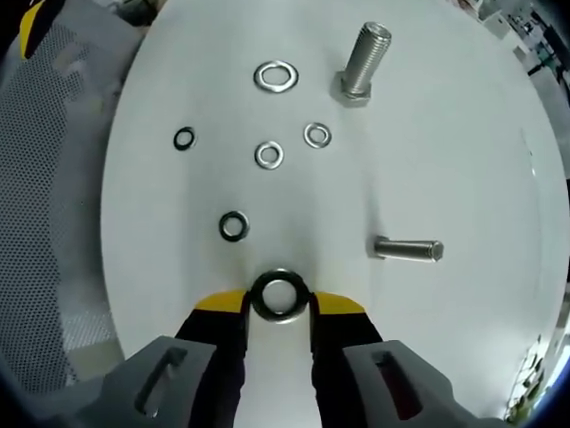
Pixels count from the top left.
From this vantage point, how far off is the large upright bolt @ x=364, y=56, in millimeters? 104
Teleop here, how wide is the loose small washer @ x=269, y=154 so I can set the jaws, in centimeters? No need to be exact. 2
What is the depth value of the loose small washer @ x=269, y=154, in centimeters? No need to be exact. 14
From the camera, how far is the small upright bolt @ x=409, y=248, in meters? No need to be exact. 0.09
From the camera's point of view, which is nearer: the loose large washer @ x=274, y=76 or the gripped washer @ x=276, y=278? gripped washer
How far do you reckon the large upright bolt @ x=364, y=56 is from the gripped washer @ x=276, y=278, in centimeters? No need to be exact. 15
